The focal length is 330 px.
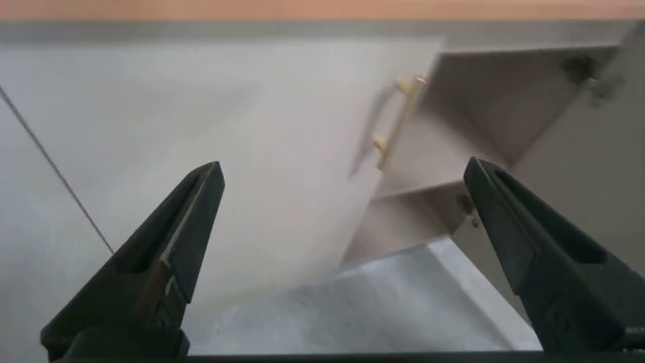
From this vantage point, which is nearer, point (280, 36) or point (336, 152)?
point (280, 36)

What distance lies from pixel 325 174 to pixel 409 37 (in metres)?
0.204

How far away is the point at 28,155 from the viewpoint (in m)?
0.242

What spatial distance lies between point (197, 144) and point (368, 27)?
19.5 cm

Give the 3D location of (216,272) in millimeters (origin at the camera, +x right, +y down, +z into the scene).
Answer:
(-183, 149, 565)

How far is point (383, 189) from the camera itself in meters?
0.640

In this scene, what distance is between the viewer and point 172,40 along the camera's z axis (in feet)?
0.781

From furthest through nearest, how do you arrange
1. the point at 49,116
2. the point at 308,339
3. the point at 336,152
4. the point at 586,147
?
the point at 308,339 > the point at 586,147 > the point at 336,152 > the point at 49,116

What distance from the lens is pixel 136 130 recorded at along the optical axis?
0.935 feet

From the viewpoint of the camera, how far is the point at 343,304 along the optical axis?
0.886m

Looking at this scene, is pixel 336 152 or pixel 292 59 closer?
pixel 292 59

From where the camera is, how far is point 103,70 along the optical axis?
0.773 feet

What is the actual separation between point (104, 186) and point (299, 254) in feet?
1.268

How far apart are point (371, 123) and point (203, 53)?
0.212 metres

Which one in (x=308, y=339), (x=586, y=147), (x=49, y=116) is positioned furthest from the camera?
(x=308, y=339)

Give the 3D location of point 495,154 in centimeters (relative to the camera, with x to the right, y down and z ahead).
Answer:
(40.0, -7.4, 75.7)

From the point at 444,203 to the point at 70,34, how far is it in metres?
0.909

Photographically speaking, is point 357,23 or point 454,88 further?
point 454,88

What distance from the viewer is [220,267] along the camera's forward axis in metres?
0.556

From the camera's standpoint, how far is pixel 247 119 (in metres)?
0.323

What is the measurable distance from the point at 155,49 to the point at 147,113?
0.195ft

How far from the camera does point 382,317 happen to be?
896 mm

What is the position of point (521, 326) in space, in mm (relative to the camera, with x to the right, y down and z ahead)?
(597, 419, 976)
